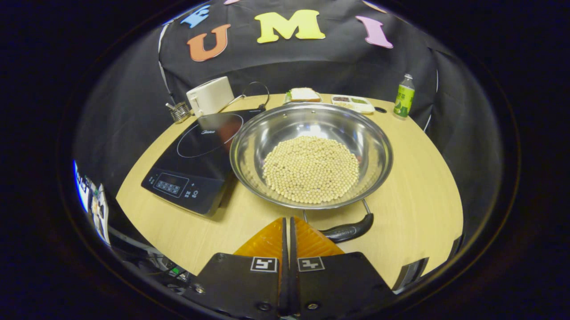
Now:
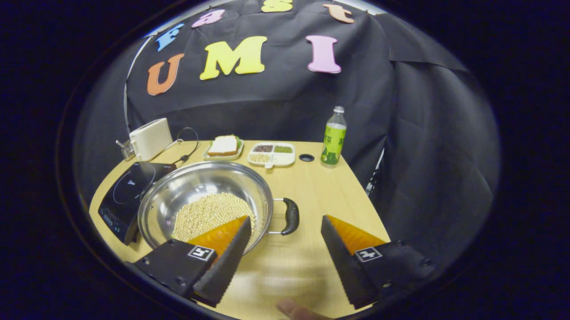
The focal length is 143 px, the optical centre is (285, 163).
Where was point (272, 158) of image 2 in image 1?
[355, 107]
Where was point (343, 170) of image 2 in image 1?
[412, 123]
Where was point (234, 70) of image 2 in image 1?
[294, 35]
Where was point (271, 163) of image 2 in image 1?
[356, 110]
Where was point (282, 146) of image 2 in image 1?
[356, 99]
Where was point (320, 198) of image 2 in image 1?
[406, 141]
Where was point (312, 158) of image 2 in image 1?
[384, 111]
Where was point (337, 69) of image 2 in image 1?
[390, 45]
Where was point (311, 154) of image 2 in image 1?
[383, 108]
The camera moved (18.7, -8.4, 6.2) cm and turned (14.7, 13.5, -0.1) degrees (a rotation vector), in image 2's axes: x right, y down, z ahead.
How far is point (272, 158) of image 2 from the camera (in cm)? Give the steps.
In image 1: (355, 107)
Lens distortion: too large to triangulate
Depth by eye ≈ 47.6 cm
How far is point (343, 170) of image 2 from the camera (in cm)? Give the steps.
In image 1: (412, 123)
Lens distortion: too large to triangulate
Depth by eye ≈ 44.7 cm
